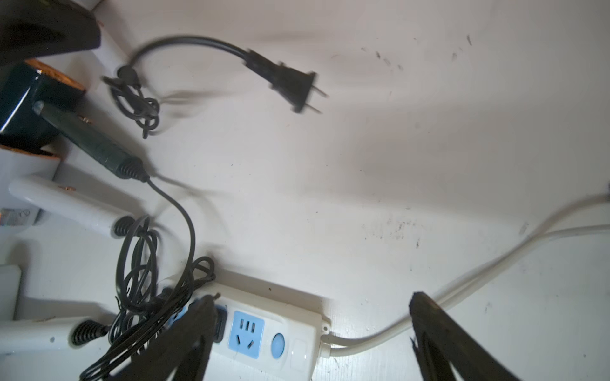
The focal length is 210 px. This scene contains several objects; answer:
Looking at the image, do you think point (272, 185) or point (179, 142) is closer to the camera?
point (272, 185)

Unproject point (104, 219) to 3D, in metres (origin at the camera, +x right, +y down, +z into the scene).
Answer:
(-0.253, 0.038, 0.264)

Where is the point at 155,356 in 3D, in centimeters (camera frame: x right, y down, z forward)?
(-4.6, 4.7, 6.3)

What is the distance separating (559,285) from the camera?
0.190 meters

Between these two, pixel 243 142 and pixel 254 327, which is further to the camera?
pixel 243 142

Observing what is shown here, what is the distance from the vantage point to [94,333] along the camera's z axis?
0.261 metres

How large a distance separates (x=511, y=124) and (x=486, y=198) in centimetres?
7.6

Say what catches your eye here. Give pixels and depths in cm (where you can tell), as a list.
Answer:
- plug [289,86]
- white power strip [264,329]: 20.7 cm

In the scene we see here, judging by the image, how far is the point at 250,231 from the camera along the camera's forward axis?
0.831 feet

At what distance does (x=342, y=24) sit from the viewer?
0.270 m

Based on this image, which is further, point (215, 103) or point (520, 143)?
point (215, 103)

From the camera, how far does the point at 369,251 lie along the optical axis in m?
0.225

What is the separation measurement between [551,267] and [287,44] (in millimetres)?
358

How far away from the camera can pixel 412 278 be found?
21.3cm

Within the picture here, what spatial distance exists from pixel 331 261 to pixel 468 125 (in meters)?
0.197

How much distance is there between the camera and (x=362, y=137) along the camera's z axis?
9.60 inches

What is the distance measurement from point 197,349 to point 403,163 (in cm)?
22.4

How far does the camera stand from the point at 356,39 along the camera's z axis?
26.4 cm
